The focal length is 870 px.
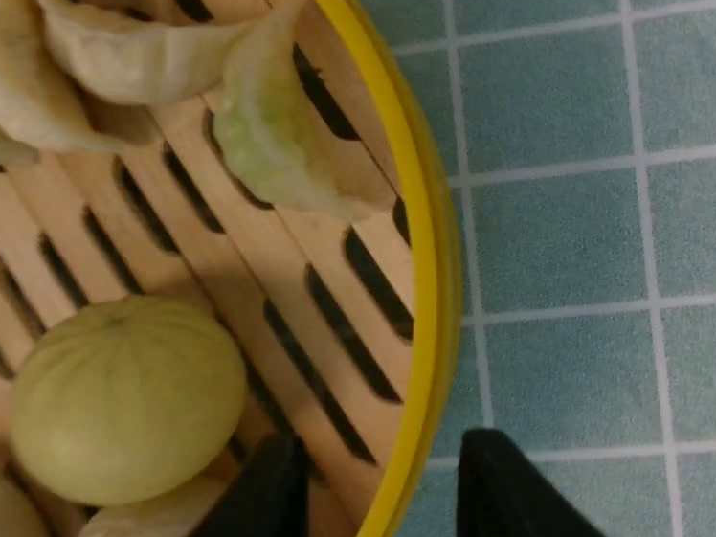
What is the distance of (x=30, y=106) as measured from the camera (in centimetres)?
22.5

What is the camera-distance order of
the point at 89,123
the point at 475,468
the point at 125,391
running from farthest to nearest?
the point at 89,123 → the point at 125,391 → the point at 475,468

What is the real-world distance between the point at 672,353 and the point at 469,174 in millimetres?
76

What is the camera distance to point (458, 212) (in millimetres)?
255

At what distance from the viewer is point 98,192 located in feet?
0.849

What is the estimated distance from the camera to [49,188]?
10.31 inches

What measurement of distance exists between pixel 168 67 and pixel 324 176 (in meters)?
0.050

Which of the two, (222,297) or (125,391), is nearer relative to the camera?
(125,391)

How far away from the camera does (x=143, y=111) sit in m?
0.252

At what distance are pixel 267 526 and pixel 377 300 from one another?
0.156 metres

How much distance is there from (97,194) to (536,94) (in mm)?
133

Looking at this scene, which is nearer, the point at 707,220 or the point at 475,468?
the point at 475,468

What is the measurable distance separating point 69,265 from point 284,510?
18.8cm

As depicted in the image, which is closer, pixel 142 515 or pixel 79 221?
pixel 142 515

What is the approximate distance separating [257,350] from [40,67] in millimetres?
97

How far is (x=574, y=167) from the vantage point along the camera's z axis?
0.249 meters

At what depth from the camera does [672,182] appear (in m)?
0.245

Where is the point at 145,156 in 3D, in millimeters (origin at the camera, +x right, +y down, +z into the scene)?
(-62, -33, 254)

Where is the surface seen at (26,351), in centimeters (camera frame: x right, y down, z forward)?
(-10.2, 2.6, 26.6)

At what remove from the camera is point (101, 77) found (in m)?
0.227

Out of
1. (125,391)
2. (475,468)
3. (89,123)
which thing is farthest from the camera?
(89,123)

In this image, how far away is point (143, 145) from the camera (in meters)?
0.254

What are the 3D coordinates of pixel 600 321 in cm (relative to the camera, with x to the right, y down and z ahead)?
(6.9, 1.5, 24.8)
